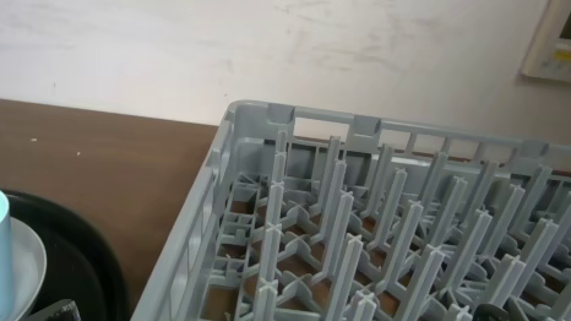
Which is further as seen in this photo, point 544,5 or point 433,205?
point 544,5

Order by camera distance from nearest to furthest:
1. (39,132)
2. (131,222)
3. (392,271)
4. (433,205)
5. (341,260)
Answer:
(341,260), (392,271), (131,222), (433,205), (39,132)

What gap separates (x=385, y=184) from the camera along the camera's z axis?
1.480 ft

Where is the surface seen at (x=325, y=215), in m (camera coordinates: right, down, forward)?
(0.038, 0.052, 0.378)

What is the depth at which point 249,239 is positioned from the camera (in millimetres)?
365

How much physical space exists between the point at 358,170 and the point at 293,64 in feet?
0.660

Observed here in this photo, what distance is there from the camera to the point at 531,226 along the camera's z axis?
1.445 ft

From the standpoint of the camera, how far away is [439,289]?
1.100ft

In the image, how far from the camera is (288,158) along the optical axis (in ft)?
1.525

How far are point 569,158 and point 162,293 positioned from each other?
46.8 centimetres

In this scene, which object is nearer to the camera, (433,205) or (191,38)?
(433,205)

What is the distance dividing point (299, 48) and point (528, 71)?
1.058ft

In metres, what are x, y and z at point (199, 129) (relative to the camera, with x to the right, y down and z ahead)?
(-0.132, -0.047, 0.605)

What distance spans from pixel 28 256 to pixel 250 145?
24.3 centimetres

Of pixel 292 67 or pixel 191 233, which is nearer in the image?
pixel 191 233

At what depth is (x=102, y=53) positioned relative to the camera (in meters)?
0.574

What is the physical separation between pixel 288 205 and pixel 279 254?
75 millimetres

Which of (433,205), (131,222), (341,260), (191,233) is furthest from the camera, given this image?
(433,205)

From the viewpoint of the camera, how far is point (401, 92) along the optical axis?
1.960ft

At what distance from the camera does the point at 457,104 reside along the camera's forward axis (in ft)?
1.984

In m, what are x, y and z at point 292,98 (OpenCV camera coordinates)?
(0.010, -0.092, 0.603)

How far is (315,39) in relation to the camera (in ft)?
1.855

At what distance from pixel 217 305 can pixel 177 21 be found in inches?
16.09
